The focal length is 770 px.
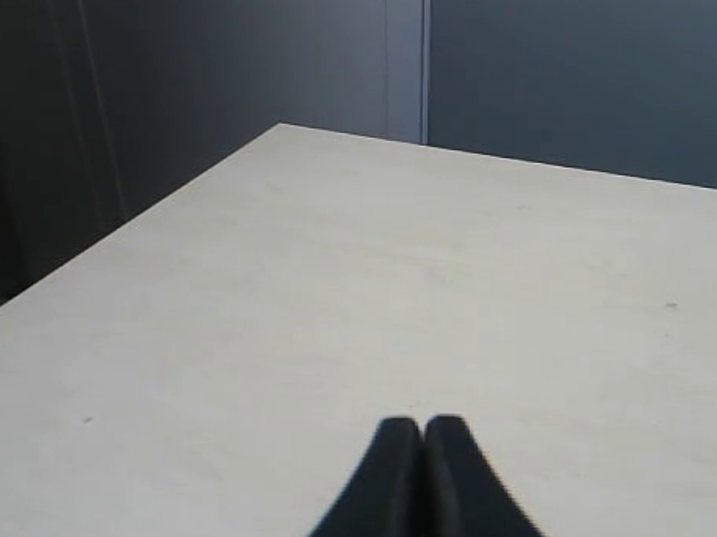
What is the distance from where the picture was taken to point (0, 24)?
4.840 feet

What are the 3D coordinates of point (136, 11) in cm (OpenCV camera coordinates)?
(-36.9, -43.0, 133.1)

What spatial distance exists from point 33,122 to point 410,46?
0.87 m

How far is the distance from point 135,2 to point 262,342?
1020mm

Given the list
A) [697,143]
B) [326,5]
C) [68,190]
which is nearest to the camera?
[697,143]

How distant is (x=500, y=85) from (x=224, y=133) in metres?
0.53

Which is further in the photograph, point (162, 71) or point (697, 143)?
point (162, 71)

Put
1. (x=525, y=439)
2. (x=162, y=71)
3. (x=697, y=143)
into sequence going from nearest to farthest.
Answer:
(x=525, y=439) → (x=697, y=143) → (x=162, y=71)

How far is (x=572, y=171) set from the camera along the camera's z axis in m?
0.71

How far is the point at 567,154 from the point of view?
3.433ft

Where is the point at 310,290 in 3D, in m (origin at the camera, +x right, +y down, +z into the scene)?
(-0.033, 0.015, 0.538)

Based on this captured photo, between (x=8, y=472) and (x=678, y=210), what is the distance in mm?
527

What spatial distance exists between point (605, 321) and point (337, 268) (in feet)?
0.63

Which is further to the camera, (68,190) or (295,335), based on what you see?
(68,190)

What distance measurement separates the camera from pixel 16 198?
1.70 metres

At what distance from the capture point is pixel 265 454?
397mm

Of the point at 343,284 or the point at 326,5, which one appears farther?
the point at 326,5

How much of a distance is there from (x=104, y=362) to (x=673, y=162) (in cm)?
80.0

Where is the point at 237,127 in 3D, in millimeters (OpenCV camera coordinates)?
(-204, -239, 1325)

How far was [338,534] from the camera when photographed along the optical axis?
82 mm

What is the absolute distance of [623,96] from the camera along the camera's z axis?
3.213 ft

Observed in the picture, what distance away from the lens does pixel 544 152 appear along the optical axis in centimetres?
105.8

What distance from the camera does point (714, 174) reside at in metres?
0.99
